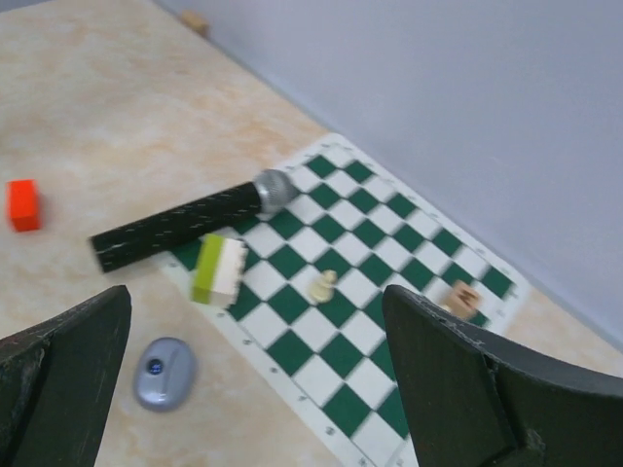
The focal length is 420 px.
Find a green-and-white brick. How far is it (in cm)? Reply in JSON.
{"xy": [220, 269], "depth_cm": 41.5}
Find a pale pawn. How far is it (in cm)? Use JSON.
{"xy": [325, 284], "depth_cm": 43.8}
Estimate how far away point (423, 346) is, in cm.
11.1
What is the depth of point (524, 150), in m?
0.48
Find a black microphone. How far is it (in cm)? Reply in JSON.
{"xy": [187, 227], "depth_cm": 43.7}
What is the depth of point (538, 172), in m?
0.48
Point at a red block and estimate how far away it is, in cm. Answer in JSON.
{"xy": [22, 204], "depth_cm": 42.4}
